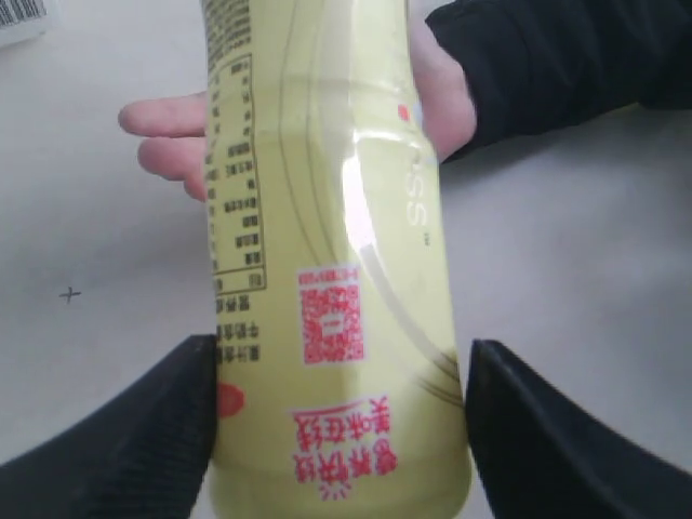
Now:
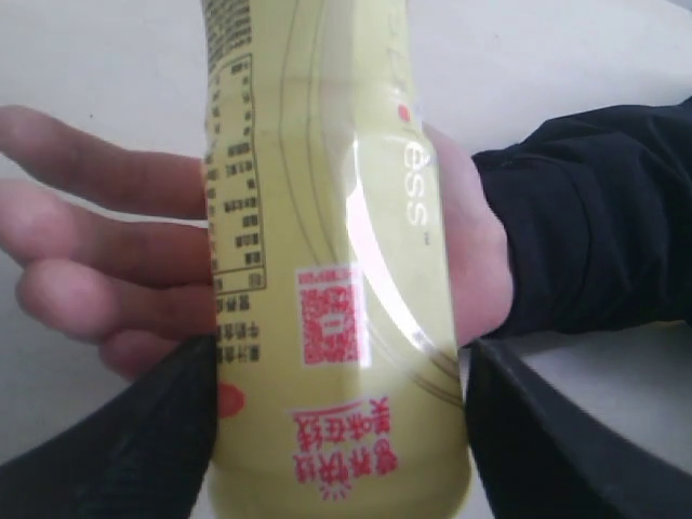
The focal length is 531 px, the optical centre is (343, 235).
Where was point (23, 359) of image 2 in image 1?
[184, 276]
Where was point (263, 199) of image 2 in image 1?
moved
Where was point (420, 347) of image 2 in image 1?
moved
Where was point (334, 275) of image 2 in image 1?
moved
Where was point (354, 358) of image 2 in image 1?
moved
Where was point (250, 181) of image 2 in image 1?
moved
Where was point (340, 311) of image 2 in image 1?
moved
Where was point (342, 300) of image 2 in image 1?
moved
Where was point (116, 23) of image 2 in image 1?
[130, 15]
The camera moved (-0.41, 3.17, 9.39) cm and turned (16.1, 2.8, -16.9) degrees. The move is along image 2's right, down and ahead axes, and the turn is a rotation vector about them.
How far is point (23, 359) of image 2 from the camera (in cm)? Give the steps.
Same point in image 1: (184, 276)
Lens distortion: small
With the camera's turn undone = (184, 276) rotated by (-16.1, -2.8, 16.9) degrees = (118, 376)
Shift in x = 118 - 23 = 95 px
Pixels from centre = 118 - 343 = -225 px
Depth = (focal length * move right - pixels from centre * move ahead) / shift = (531 * (-0.41) - (-225) * 9.39) / 95 = (-217.71 - (-2112.75)) / 95 = 1895.04 / 95 = 19.9 cm
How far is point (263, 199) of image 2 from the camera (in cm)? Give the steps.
Same point in image 1: it moved, so can't triangulate
Depth ≈ 10.3 cm
